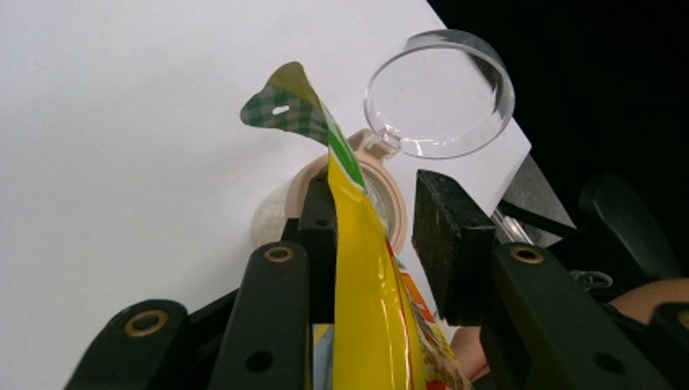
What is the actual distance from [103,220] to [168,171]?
52 millimetres

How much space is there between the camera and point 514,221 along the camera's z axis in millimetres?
1461

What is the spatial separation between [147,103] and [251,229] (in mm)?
121

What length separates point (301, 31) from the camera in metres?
0.343

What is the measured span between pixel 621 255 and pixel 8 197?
1.711ft

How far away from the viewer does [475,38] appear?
0.174 meters

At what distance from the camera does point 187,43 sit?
0.284 meters

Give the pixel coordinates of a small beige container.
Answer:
(369, 182)

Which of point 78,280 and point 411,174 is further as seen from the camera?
point 411,174

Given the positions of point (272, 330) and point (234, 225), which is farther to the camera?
point (234, 225)

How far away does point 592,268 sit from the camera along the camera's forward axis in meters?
0.408

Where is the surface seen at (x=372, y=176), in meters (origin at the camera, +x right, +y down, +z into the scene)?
(0.019, -0.013, 0.234)

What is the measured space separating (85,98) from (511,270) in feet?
0.924

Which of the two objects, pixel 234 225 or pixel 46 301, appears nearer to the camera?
pixel 46 301

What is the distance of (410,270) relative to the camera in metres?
0.346

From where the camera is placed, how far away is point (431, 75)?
7.45 inches

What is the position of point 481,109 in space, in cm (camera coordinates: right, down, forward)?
(7.8, -4.9, 19.9)

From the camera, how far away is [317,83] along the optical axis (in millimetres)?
340
